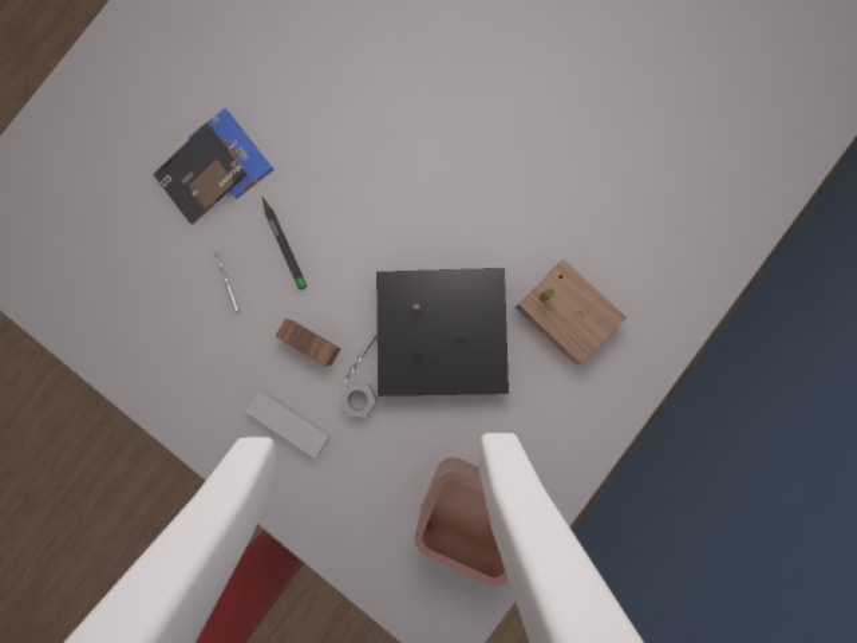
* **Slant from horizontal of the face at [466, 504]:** 0°
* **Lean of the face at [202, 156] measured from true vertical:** 82°
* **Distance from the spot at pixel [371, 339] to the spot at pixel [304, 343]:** 7cm
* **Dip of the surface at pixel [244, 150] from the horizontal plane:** 0°
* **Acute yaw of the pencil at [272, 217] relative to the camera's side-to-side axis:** 65°
